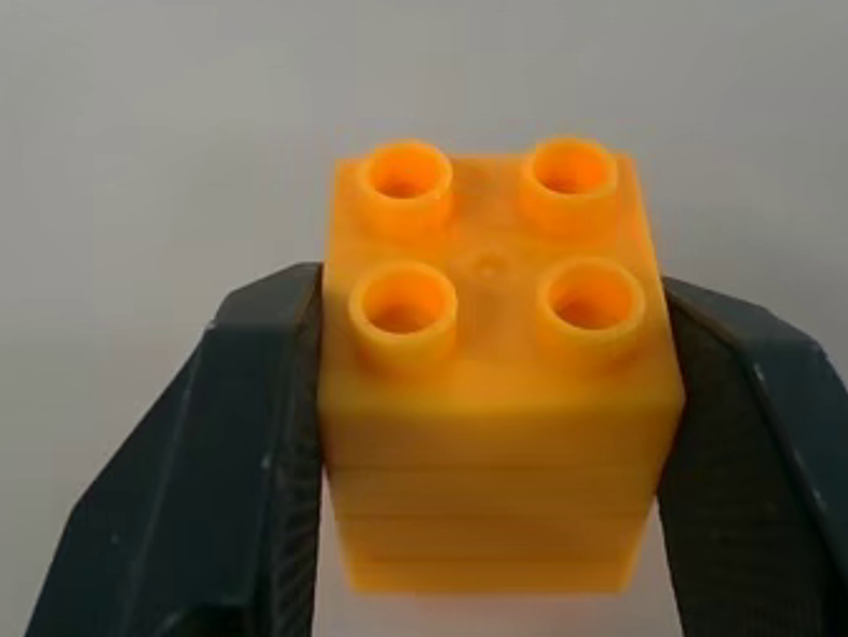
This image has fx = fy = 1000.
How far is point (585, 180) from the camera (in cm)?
9.8
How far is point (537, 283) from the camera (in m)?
0.090
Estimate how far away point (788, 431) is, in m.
0.066
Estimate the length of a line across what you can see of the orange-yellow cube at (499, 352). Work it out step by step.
True size ≈ 4.4 cm
Opposite edges: (496, 158), (504, 593)
Size in pixels = sqrt((504 - 496)^2 + (593 - 158)^2) = 435 px
